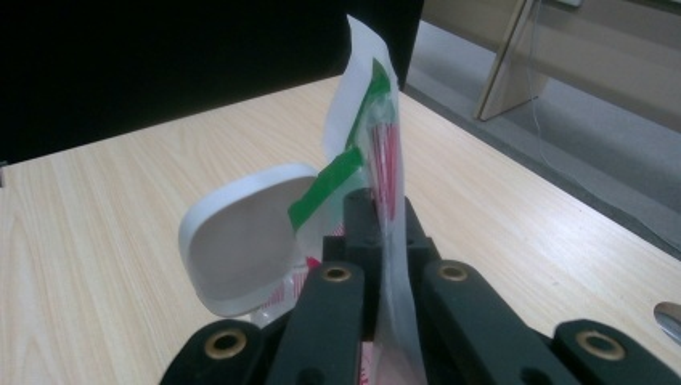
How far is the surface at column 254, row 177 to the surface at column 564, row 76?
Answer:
70.3 in
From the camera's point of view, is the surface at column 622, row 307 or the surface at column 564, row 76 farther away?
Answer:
the surface at column 564, row 76
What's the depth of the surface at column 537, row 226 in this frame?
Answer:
15.5 in
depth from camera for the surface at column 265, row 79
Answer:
31.5 in
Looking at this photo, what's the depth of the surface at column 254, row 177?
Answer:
5.6 in
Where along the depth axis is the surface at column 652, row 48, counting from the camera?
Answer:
50.4 in
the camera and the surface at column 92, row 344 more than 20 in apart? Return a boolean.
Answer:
false
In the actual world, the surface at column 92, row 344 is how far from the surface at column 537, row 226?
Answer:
17.3 in
